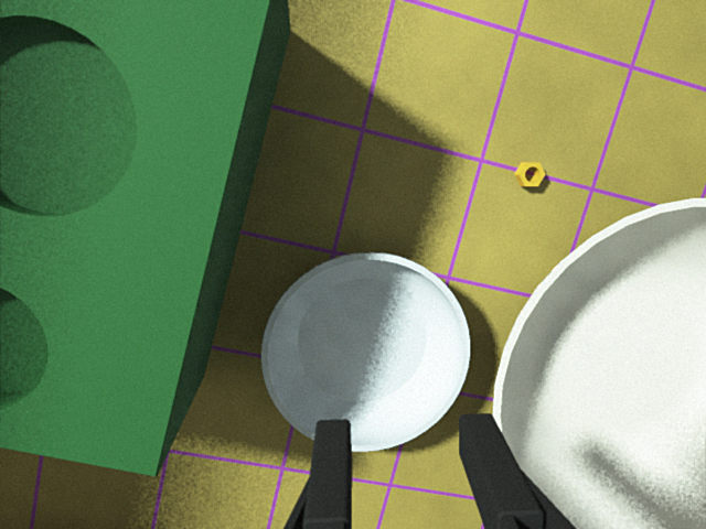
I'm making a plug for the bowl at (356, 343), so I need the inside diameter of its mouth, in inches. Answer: 3.0 in
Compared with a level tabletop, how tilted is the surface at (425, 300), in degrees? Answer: 37°
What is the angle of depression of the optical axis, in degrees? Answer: 77°
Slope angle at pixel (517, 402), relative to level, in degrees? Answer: 42°
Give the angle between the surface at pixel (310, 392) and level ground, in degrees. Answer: 36°
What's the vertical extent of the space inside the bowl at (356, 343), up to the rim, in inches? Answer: 0.6 in
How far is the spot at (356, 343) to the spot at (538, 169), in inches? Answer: 4.1 in
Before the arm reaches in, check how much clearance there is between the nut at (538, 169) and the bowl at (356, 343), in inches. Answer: 2.1 in
